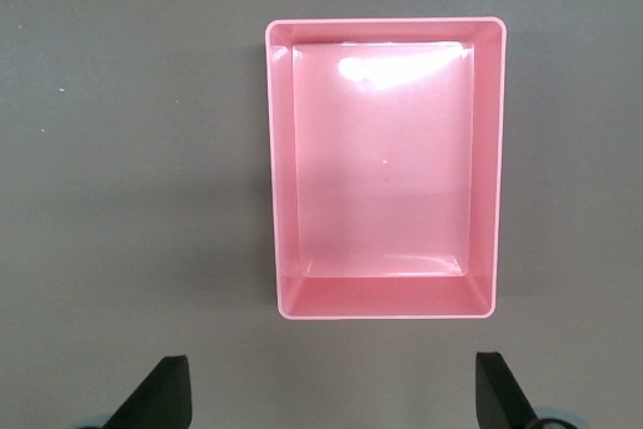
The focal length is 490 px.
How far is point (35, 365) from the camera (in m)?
0.666
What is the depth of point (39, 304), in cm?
64.8
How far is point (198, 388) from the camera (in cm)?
66.8
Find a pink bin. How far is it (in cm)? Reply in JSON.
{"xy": [488, 170], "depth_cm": 53.9}
